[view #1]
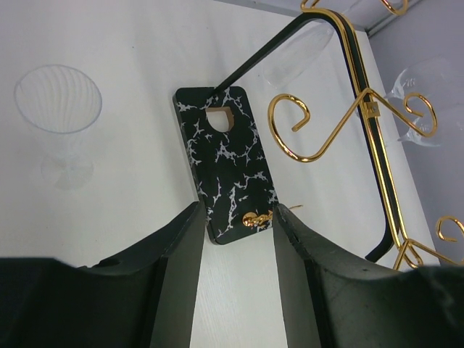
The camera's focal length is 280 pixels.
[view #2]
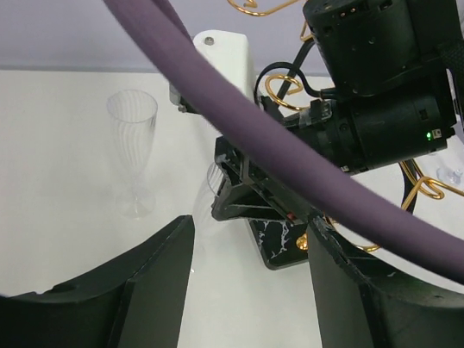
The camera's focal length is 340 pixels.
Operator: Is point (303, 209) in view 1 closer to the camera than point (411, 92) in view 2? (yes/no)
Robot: no
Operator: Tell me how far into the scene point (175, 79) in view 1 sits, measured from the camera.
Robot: 48.3 centimetres
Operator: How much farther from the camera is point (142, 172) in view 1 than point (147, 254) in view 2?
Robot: 32.0 centimetres
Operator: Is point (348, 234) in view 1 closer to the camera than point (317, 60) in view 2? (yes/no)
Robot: yes
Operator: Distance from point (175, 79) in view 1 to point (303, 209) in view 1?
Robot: 33.8 centimetres
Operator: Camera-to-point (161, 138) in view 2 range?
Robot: 62.8 centimetres
